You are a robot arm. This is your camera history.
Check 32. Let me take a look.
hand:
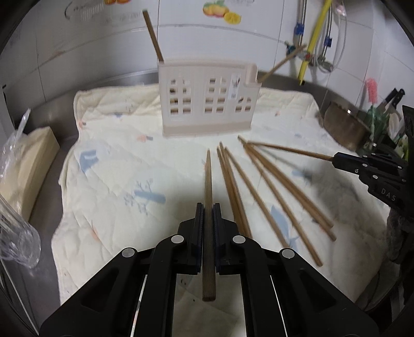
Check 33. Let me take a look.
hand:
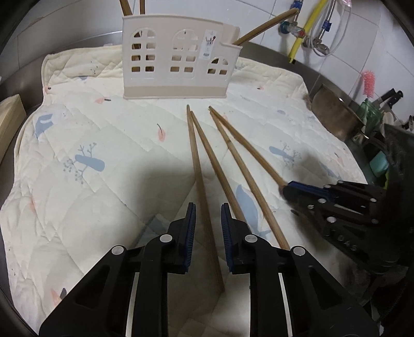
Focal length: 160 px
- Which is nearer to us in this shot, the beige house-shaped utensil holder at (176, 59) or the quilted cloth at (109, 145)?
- The quilted cloth
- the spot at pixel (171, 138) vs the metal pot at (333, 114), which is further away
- The metal pot at (333, 114)
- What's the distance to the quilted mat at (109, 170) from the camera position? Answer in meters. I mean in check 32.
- 0.226 metres
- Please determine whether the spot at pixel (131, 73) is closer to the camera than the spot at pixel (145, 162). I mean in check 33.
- No
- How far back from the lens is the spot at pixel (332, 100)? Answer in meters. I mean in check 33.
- 0.287 metres
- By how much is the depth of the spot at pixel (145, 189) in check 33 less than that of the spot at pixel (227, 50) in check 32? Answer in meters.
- 0.181 metres
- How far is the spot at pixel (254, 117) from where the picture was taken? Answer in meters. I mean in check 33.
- 0.265 metres
